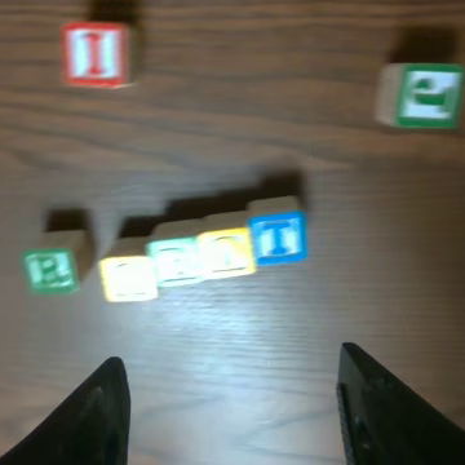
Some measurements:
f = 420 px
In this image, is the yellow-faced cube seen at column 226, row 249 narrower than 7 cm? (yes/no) Yes
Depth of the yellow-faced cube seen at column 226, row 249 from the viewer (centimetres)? Approximately 24.2 cm
